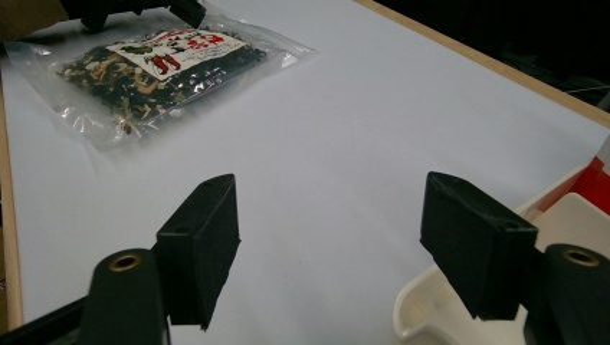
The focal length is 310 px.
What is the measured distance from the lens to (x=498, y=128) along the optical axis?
31.9 centimetres

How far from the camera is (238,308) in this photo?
0.19 m

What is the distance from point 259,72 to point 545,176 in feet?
1.00

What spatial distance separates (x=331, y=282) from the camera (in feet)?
0.66

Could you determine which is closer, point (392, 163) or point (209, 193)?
point (209, 193)

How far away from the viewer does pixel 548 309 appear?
0.06 metres

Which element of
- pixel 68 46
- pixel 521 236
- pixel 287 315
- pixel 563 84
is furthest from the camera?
pixel 563 84

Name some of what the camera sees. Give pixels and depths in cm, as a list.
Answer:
- bag (154,68): 31.9 cm

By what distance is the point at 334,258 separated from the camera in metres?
0.21

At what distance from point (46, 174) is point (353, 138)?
0.857 feet

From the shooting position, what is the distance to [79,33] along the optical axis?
412mm

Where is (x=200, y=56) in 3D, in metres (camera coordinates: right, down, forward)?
(-0.115, -0.128, 0.344)

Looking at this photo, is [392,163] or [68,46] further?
[68,46]

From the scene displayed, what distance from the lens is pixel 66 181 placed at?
248mm

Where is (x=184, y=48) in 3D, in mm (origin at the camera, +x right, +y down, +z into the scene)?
(-135, -141, 352)

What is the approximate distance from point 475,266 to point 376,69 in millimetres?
351

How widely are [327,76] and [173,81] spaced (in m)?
0.17

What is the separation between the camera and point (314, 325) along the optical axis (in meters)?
0.18
